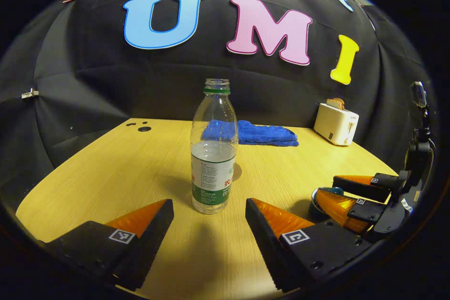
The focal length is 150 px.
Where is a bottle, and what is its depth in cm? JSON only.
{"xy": [215, 122], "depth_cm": 16.8}
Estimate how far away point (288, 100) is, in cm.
58.2
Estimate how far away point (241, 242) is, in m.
0.17
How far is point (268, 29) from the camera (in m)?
0.41
